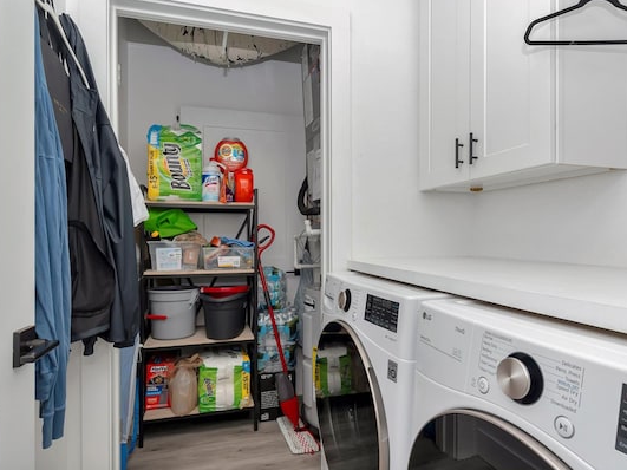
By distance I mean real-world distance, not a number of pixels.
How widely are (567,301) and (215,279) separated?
7.09ft

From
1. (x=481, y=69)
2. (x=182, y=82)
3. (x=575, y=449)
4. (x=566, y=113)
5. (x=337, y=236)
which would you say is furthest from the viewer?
(x=182, y=82)

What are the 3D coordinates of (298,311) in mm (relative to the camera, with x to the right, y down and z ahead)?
(-104, 513, 2444)

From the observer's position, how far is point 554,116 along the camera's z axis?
1033mm

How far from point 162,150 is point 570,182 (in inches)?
77.6

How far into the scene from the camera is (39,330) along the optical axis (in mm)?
831

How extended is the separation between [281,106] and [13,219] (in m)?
2.23

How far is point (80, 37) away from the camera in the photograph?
118 cm

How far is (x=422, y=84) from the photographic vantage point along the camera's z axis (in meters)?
1.62

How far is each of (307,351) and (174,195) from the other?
1.19 metres

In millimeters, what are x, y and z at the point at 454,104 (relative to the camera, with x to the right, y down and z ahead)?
(549, -510, 1432)

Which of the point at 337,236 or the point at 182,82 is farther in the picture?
the point at 182,82

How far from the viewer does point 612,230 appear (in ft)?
3.80

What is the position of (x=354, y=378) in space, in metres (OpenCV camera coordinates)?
(0.12, 0.43, 1.09)

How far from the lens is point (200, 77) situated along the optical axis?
2556mm

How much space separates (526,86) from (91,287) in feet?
4.77

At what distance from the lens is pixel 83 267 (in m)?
1.08

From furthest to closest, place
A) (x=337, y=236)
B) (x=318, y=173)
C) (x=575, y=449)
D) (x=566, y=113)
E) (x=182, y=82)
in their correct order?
(x=182, y=82) → (x=318, y=173) → (x=337, y=236) → (x=566, y=113) → (x=575, y=449)

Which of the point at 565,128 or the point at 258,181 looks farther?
the point at 258,181

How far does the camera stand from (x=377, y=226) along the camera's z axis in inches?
63.3

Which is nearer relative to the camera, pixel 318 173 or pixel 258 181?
pixel 318 173

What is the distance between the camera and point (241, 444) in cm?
198

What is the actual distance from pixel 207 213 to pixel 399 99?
146cm
